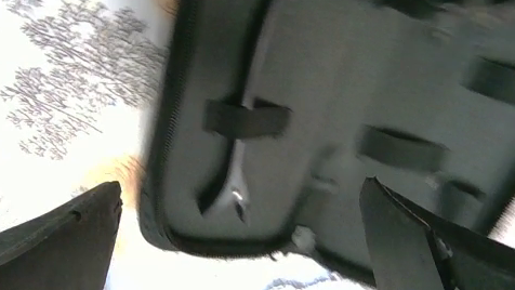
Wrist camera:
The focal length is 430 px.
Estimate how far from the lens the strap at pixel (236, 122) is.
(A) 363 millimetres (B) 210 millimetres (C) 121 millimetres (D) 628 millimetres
(B) 210 millimetres
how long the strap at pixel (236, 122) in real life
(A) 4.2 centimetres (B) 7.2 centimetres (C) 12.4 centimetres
(A) 4.2 centimetres
